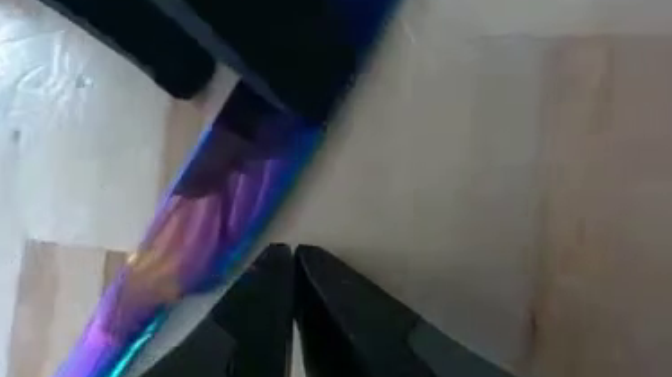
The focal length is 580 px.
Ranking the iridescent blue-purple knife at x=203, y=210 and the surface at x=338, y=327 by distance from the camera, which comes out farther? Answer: iridescent blue-purple knife at x=203, y=210
